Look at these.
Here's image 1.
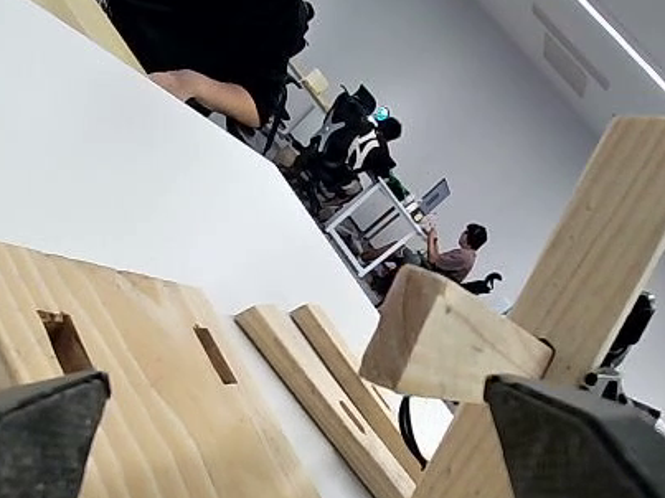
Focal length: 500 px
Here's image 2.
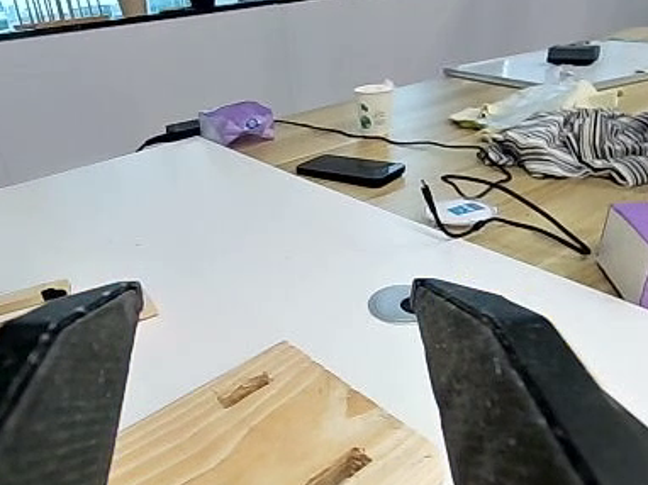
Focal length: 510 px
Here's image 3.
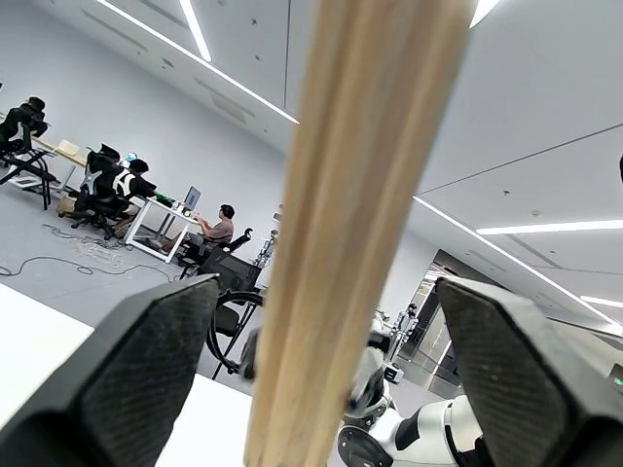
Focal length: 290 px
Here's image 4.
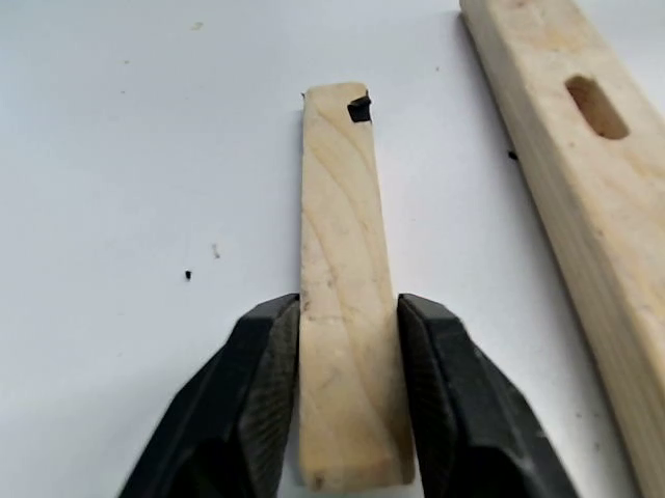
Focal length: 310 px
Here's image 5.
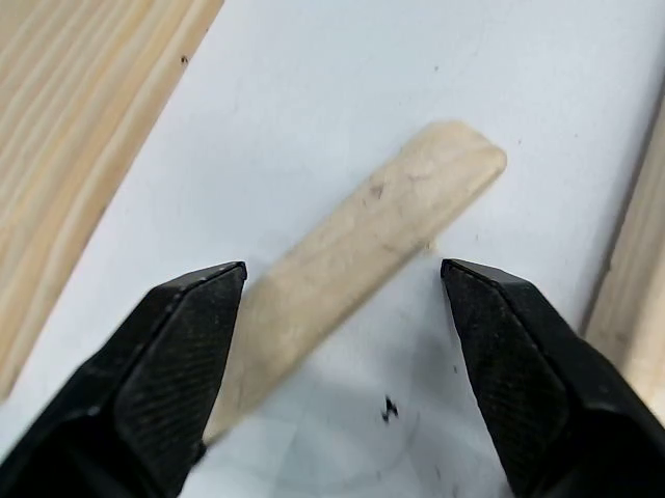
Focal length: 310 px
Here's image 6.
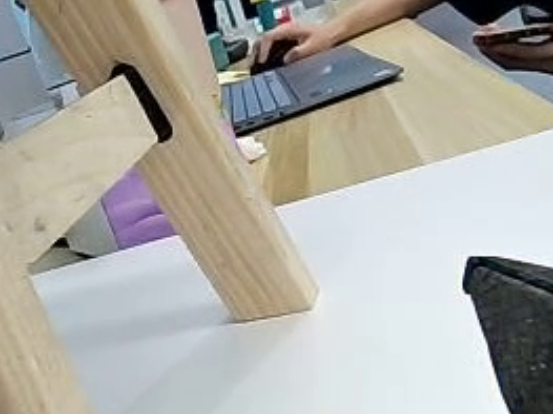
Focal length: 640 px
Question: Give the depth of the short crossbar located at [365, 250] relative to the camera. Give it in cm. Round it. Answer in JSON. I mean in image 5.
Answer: {"answer_cm": 10}

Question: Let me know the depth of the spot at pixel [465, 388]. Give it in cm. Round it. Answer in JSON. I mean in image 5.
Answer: {"answer_cm": 9}

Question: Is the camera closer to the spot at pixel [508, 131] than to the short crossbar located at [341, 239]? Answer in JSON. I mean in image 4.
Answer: {"answer": false}

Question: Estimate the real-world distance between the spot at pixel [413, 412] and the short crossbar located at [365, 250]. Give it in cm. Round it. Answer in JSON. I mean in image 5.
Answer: {"answer_cm": 5}

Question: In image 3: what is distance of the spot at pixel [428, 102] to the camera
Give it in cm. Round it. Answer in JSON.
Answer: {"answer_cm": 7}

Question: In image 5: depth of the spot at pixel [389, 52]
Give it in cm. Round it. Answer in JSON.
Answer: {"answer_cm": 12}

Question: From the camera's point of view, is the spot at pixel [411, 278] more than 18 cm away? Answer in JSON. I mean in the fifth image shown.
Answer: {"answer": false}

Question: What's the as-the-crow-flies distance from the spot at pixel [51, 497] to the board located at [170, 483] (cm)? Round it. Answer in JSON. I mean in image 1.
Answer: {"answer_cm": 10}

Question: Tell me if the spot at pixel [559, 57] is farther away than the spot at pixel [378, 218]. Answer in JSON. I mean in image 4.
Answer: {"answer": true}

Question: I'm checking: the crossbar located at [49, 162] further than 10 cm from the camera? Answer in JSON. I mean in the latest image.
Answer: {"answer": true}

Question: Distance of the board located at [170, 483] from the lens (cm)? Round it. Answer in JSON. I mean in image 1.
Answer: {"answer_cm": 16}

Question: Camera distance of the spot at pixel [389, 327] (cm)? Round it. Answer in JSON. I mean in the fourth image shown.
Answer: {"answer_cm": 9}

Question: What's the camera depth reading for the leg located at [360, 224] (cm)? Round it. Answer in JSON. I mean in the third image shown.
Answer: {"answer_cm": 8}

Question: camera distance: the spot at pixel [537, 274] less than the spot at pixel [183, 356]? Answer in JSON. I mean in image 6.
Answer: {"answer": true}

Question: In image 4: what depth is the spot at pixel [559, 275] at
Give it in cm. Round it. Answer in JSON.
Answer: {"answer_cm": 11}

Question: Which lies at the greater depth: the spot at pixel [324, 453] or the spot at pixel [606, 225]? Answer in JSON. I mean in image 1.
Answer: {"answer": "spot at pixel [324, 453]"}

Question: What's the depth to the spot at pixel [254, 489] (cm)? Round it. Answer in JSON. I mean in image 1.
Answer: {"answer_cm": 20}

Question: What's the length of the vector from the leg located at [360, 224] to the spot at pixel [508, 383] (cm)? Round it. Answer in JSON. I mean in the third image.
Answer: {"answer_cm": 5}

